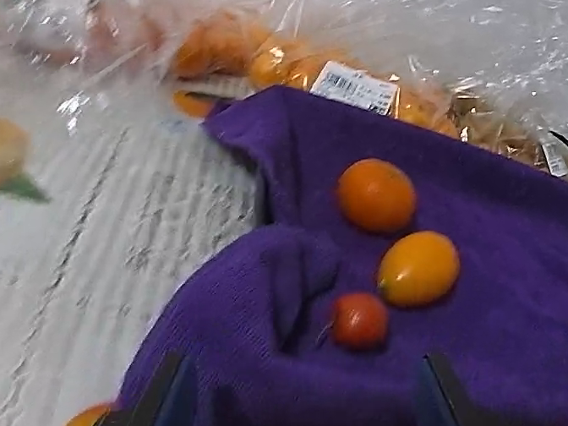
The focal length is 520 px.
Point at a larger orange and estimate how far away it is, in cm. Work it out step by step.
Position in the image: (377, 196)
Edges: (339, 177), (412, 214)
Apparent size = √((412 - 339)² + (214 - 177)²) = 82 px
Real size ≈ 4.2 cm
Depth = focal length · real size / apparent size = 520 · 4.2 / 82 = 26.6 cm
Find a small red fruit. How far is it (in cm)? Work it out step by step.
Position in the image: (357, 314)
Edges: (360, 292), (360, 350)
Apparent size = 350 - 292 = 58 px
Real size ≈ 2.2 cm
Depth = focal length · real size / apparent size = 520 · 2.2 / 58 = 19.7 cm
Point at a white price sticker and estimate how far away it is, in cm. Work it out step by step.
Position in the image: (339, 81)
Edges: (317, 75), (392, 100)
Apparent size = √((392 - 317)² + (100 - 75)²) = 79 px
Real size ≈ 5.8 cm
Depth = focal length · real size / apparent size = 520 · 5.8 / 79 = 38.2 cm
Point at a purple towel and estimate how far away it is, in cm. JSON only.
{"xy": [532, 325], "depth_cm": 25.1}
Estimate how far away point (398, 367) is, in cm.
20.1
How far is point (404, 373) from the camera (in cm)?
19.9
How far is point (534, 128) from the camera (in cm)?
37.9
